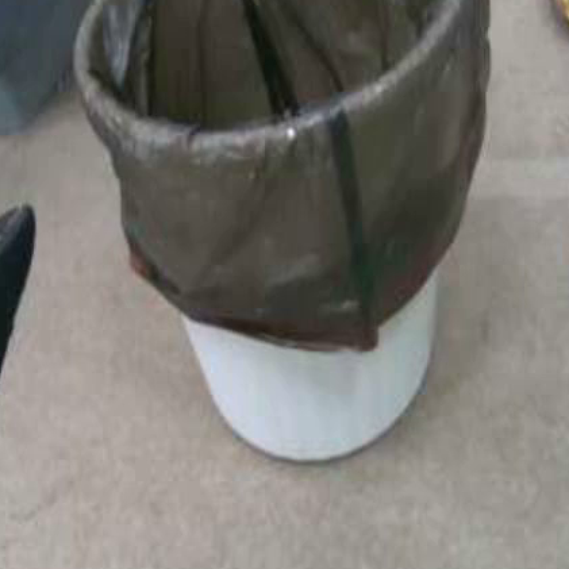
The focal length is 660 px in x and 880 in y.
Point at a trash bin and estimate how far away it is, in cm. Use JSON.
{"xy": [284, 41], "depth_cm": 56.5}
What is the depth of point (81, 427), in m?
0.588
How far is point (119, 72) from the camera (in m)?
0.464
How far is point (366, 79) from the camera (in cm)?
55.2
